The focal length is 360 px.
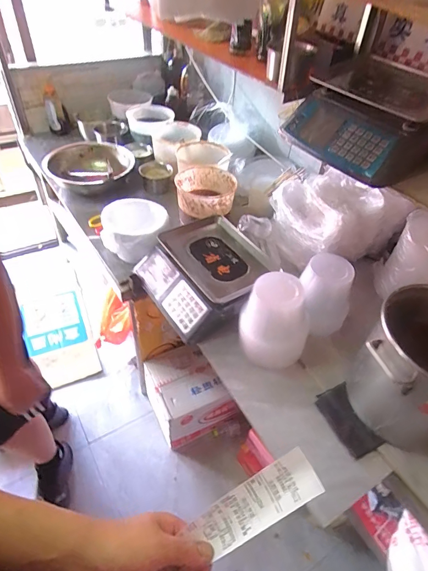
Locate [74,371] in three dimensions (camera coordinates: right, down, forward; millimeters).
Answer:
(-634, 389, 1624)

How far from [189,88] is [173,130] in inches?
15.15

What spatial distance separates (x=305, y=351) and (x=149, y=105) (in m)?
1.325

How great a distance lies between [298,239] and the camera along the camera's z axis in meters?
1.117

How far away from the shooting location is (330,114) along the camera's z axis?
2.818 ft

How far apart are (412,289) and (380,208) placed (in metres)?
0.414

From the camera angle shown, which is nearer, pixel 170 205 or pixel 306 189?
pixel 306 189

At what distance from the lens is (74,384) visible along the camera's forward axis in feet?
5.254

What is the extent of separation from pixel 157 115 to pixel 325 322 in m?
1.142

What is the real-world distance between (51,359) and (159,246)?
0.967m

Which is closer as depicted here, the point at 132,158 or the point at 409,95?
the point at 409,95

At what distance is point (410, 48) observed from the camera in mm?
941

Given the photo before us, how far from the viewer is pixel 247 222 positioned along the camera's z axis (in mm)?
1057

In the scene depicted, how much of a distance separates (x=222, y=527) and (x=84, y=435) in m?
1.199

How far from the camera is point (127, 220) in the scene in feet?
3.409

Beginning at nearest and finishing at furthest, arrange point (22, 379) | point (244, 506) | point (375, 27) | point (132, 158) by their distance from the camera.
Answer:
point (244, 506) → point (22, 379) → point (375, 27) → point (132, 158)

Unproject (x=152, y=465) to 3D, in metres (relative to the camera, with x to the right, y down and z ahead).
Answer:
(-0.249, 0.724, 1.436)

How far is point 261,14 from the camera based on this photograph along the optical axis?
1000 mm

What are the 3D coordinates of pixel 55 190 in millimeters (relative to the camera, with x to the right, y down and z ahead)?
(-608, -366, 1369)

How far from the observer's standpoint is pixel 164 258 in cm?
99.8

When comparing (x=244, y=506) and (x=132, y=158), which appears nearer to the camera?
(x=244, y=506)

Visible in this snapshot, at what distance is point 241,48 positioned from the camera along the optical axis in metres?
1.097

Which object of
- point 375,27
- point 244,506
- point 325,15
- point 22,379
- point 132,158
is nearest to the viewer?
point 244,506
